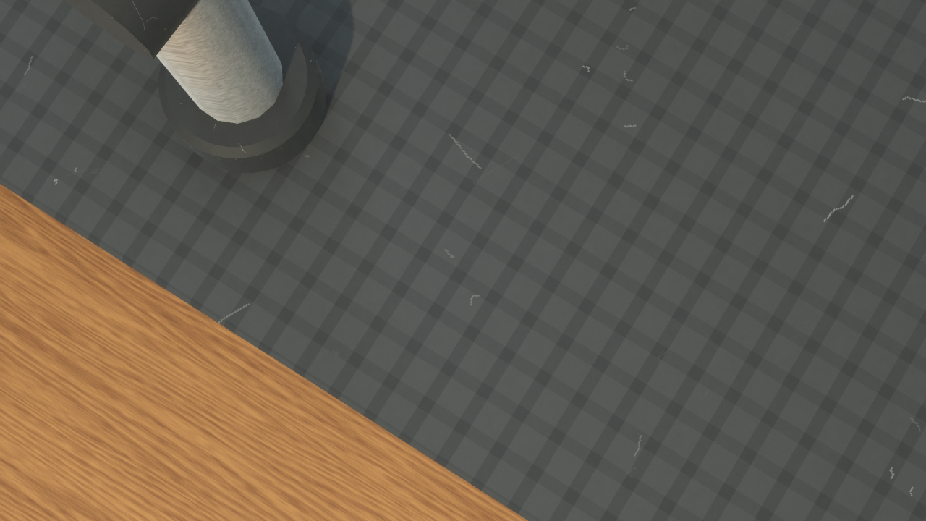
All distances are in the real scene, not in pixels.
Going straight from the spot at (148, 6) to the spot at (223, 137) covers 0.161 meters.
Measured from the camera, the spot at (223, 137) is 0.526 meters away.
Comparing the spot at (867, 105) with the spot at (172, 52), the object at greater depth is the spot at (867, 105).
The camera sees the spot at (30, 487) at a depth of 1.151 meters.
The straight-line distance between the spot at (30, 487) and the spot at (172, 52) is 0.826 meters.
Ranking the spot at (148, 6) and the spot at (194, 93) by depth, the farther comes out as the spot at (194, 93).
